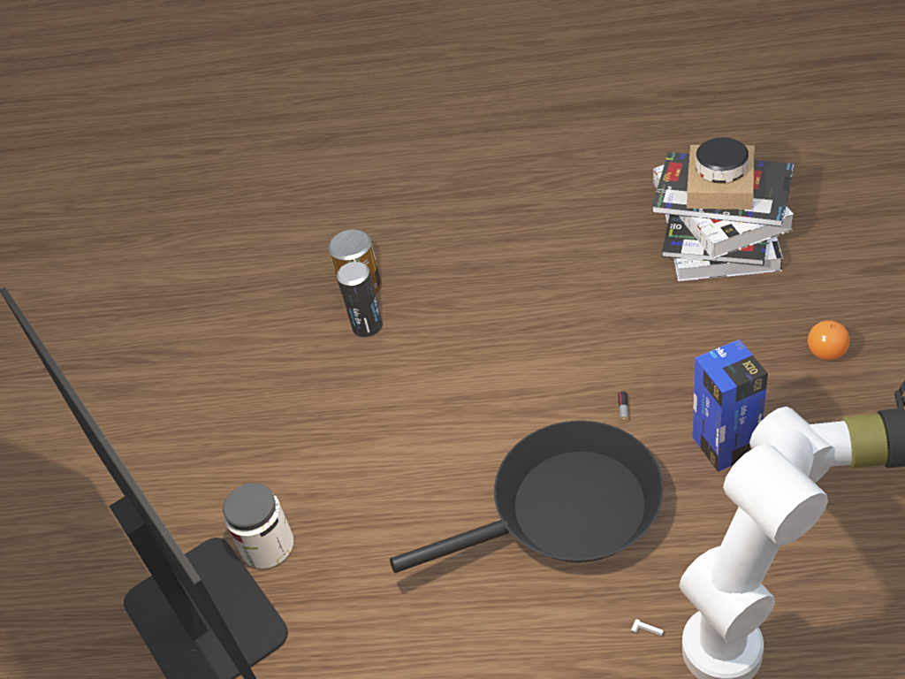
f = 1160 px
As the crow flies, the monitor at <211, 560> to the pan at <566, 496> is fifty-three centimetres.
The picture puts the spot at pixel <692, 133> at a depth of two hundred twenty-one centimetres.
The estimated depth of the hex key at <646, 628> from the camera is one hundred fifty-three centimetres.
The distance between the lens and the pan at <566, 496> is one hundred sixty-nine centimetres.
